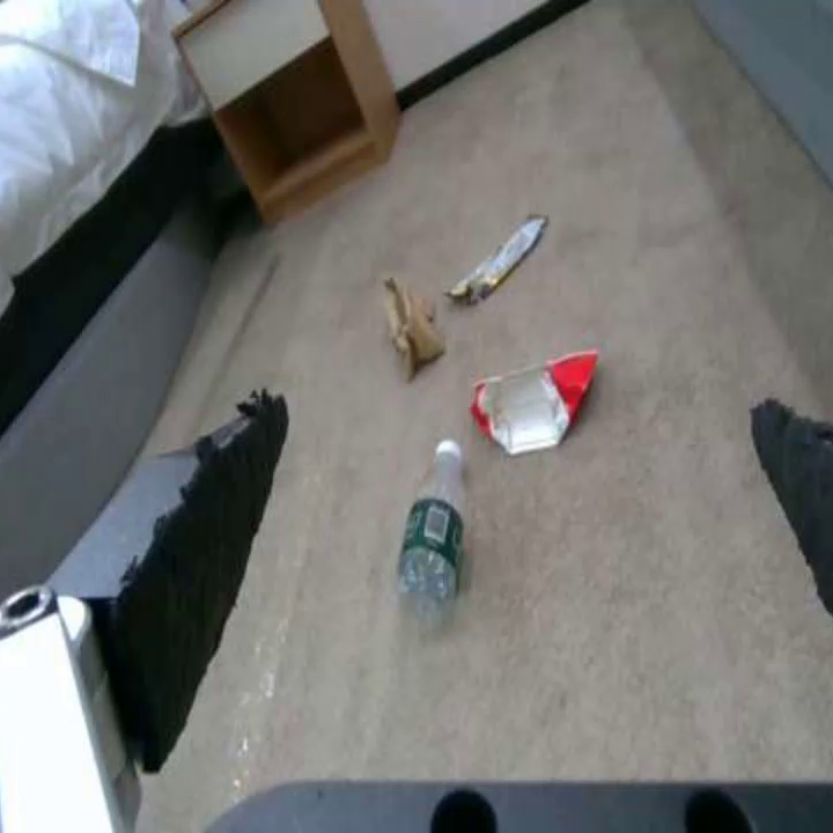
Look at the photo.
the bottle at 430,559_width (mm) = 56
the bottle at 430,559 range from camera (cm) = 55.0
